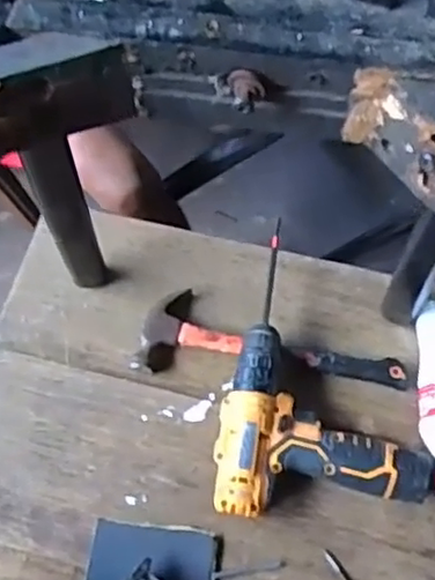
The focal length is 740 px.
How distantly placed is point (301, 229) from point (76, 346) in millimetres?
649

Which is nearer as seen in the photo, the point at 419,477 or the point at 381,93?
the point at 381,93

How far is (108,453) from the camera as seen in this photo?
2.440ft

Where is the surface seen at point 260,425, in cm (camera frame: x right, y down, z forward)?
(4.1, 12.9, 70.0)

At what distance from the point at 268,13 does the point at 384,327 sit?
0.44 m

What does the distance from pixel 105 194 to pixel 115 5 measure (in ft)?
1.75

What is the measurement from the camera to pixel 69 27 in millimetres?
428

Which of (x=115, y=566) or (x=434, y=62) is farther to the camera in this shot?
(x=115, y=566)

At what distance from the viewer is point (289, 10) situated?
43.1cm

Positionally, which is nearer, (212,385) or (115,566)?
(115,566)

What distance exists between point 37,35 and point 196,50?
92 millimetres

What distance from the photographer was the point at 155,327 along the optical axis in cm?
77.6

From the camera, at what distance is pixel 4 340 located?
0.79 metres

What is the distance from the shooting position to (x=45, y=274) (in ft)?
2.71

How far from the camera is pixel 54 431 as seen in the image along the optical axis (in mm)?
747

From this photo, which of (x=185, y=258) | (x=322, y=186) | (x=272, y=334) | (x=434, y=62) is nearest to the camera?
(x=434, y=62)

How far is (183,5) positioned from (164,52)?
0.103 ft

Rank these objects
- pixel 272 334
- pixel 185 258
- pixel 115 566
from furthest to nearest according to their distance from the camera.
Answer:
pixel 185 258 > pixel 272 334 > pixel 115 566

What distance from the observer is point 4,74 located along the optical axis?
0.42 m

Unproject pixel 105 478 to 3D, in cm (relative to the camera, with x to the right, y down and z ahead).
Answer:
(-11.0, 18.7, 72.9)

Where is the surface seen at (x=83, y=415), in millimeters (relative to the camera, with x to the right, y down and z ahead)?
(-137, 129, 758)

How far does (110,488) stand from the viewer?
0.73m

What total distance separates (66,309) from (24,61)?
1.363ft
